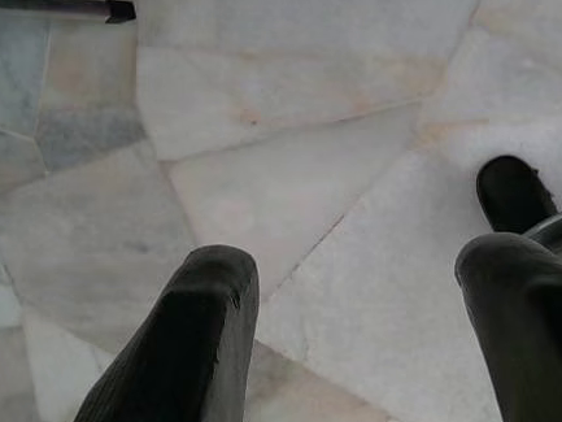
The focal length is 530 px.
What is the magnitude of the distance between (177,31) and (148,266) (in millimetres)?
315

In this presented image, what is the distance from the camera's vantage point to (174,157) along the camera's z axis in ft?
2.360

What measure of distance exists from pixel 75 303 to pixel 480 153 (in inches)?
23.79

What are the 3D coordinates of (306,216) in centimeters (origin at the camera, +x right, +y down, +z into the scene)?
(3.4, 0.7, 67.2)

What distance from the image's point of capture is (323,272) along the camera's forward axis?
26.53 inches

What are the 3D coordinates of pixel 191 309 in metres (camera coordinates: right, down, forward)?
(-0.012, 0.013, 0.071)

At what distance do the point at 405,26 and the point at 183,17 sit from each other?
0.280m

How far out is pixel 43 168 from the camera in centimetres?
78.7

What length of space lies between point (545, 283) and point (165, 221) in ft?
2.266

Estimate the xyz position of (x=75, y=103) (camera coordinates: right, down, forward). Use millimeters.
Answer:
(-278, -146, 756)

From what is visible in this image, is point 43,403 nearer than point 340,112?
No

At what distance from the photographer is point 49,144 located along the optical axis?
30.66 inches

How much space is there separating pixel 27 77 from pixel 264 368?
1.703ft

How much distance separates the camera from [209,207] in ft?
2.337

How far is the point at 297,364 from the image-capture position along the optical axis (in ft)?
2.297

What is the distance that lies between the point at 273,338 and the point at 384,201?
0.237 meters

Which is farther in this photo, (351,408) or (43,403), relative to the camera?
(43,403)

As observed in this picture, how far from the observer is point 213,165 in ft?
2.307

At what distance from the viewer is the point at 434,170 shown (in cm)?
61.9

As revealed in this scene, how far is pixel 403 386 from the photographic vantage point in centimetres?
65.9

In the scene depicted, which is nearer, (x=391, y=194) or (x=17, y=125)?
(x=391, y=194)
